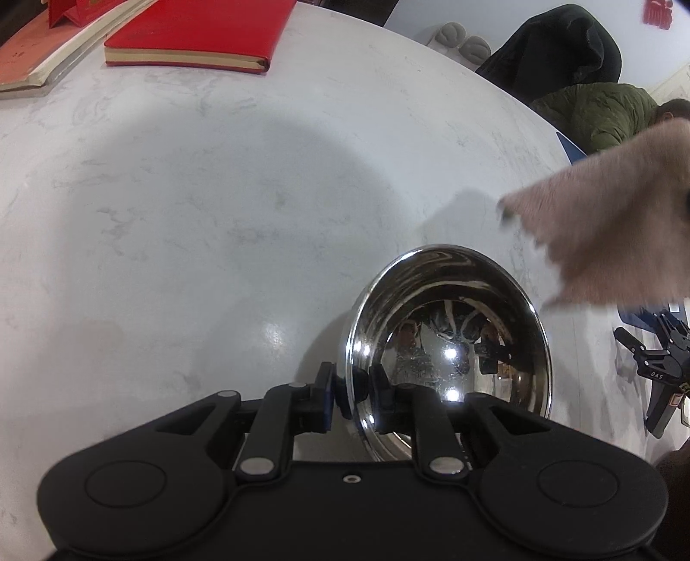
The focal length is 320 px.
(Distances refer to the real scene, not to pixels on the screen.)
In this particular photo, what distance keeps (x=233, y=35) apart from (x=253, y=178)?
18.3 centimetres

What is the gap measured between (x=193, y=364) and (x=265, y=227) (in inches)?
3.74

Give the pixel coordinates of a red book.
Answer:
(194,34)

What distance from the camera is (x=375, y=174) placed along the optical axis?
24.6 cm

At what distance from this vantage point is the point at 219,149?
0.659ft

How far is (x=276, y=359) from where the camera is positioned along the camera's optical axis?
174 millimetres

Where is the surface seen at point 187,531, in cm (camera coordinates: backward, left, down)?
(-3.7, 2.6, 3.7)

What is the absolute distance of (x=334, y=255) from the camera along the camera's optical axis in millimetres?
208

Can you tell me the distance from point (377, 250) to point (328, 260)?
38 mm

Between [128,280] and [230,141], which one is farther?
[230,141]

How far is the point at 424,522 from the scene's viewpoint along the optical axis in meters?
0.04

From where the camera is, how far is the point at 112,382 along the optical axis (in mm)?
133

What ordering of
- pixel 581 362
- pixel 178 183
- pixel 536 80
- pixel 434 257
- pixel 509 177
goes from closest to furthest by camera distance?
pixel 434 257, pixel 178 183, pixel 581 362, pixel 509 177, pixel 536 80

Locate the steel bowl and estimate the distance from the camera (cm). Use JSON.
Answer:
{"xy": [448, 345], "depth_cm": 16.0}

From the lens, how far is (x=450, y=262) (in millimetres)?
154

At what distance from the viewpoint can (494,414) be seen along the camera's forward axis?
81mm

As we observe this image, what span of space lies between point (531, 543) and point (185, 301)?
18.2 centimetres

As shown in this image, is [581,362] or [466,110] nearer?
[581,362]

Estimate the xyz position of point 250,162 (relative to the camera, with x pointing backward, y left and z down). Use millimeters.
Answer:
(-207, 72, -96)
